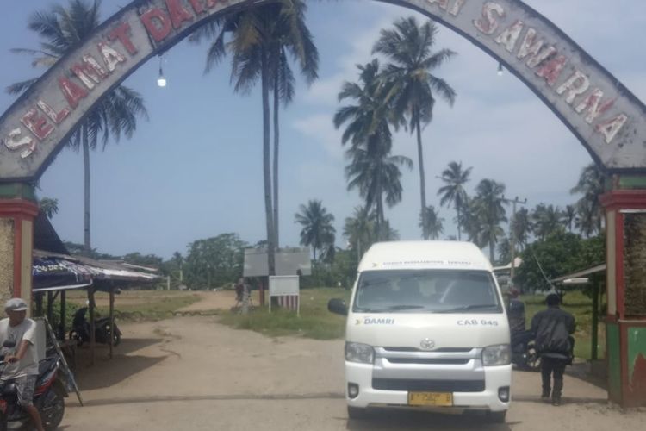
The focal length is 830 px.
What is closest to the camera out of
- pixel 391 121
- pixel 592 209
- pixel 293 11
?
pixel 293 11

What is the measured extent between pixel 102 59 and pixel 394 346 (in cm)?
679

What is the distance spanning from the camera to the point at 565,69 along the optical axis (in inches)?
492

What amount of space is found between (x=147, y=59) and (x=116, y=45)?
52 cm

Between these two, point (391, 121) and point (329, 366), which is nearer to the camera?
point (329, 366)

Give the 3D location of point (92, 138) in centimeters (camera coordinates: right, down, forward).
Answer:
(-1150, -385, 4131)

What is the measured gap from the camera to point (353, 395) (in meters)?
9.41

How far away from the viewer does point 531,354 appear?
54.2 feet

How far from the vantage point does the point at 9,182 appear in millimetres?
12289

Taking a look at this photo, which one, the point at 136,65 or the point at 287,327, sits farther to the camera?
the point at 287,327

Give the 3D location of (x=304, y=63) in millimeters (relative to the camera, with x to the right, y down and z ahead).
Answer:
(-820, -6734, 36656)

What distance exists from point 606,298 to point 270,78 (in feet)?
88.3

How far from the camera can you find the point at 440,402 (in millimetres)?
9102

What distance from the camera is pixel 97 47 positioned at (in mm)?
12891

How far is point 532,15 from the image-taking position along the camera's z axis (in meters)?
12.6

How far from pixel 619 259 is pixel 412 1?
197 inches

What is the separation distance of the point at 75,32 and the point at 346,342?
3449 cm

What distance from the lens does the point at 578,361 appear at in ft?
61.3

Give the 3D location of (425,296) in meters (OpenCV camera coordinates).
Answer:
(1.24, 0.98, 10.04)

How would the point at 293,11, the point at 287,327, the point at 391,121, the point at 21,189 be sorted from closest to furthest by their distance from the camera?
the point at 21,189
the point at 287,327
the point at 293,11
the point at 391,121

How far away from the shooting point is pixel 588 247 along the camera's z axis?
166 feet

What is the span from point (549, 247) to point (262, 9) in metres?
32.8

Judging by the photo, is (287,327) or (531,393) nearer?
(531,393)
